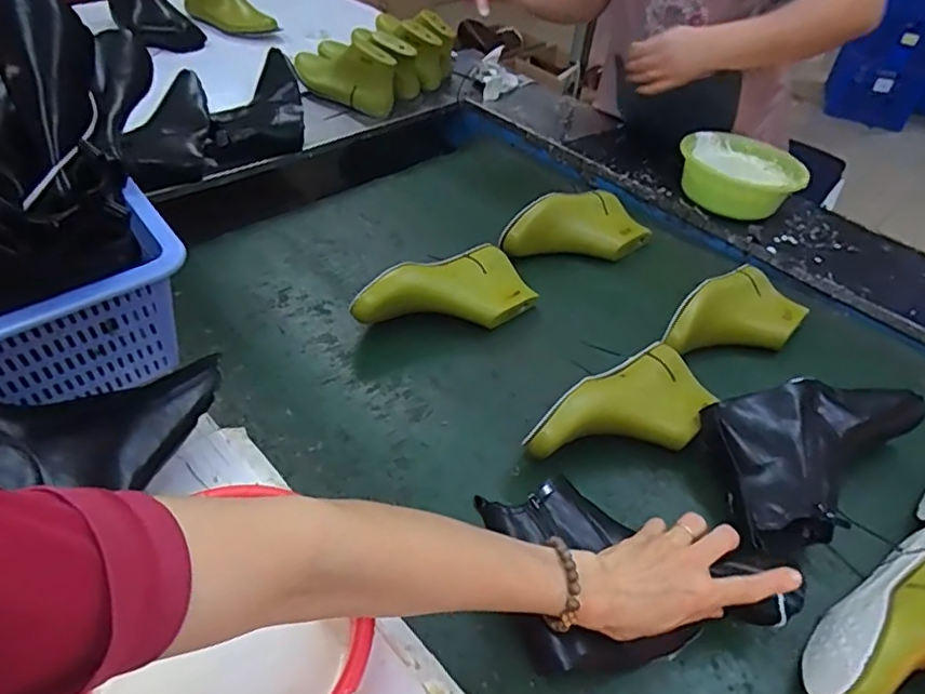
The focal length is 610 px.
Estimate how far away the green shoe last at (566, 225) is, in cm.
89.4
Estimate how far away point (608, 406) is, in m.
0.593
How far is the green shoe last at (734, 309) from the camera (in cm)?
75.8
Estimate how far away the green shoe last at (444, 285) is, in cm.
75.5
